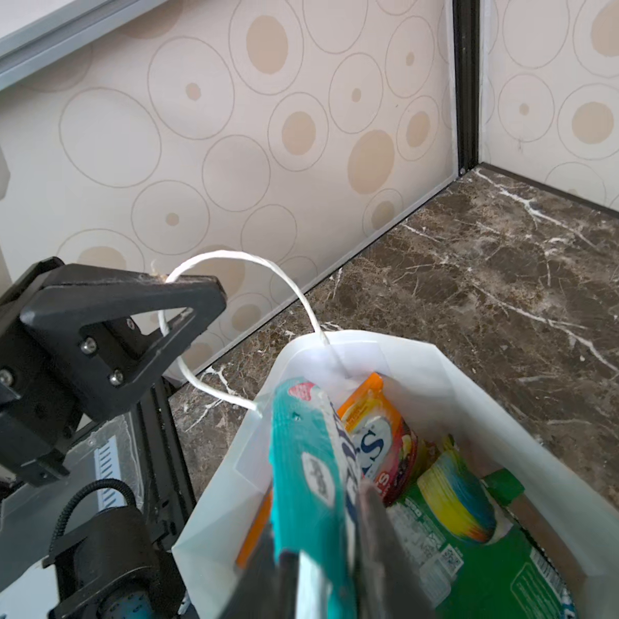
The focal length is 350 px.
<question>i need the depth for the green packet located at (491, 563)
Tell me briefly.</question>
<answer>That's 20.4 centimeters.</answer>
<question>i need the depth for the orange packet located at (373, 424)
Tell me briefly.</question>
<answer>That's 22.7 centimeters.</answer>
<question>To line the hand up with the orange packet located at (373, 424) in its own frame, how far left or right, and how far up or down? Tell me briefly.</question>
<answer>Move 3.2 centimeters to the right and 7.9 centimeters down.</answer>
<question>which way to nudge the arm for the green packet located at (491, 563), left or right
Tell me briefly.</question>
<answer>My answer: right.</answer>
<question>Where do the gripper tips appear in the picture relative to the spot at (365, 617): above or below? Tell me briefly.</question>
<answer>The gripper tips appear above the spot at (365, 617) in the picture.</answer>
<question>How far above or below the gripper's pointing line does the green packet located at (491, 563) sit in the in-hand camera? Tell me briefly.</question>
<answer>Around 13.1 centimeters down, I think.</answer>
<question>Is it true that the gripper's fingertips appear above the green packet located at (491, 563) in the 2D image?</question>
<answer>Yes.</answer>
